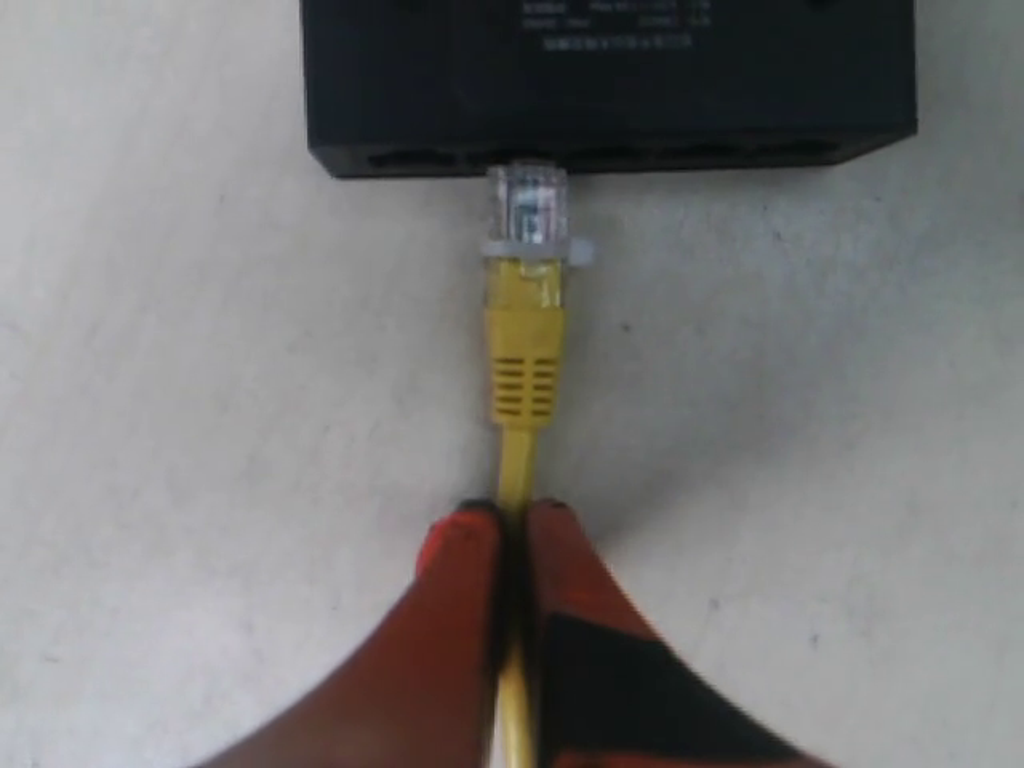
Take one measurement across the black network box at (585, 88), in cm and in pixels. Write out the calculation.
True span ≈ 8.0 cm
Endpoints: (306, 88), (914, 88)
Span in pixels = 914 − 306 = 608 px
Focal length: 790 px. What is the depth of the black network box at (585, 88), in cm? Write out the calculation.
Depth = focal length × true span / span in pixels = 790 × 8.0 / 608 = 10.4 cm
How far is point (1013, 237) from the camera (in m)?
0.133
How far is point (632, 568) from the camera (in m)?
0.129
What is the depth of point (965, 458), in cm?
13.3
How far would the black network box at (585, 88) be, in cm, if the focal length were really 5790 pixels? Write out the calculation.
Depth = focal length × true span / span in pixels = 5790 × 8.0 / 608 = 76.2 cm
